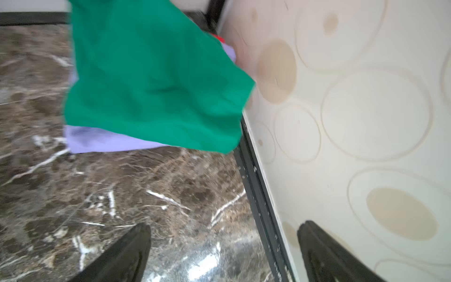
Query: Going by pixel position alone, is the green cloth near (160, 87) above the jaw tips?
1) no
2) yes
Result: 2)
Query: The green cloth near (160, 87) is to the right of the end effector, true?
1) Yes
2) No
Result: 2)
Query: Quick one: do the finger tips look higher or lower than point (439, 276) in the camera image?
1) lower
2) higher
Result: 2)
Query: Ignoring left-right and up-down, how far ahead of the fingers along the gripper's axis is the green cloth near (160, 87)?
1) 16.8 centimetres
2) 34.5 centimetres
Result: 1)
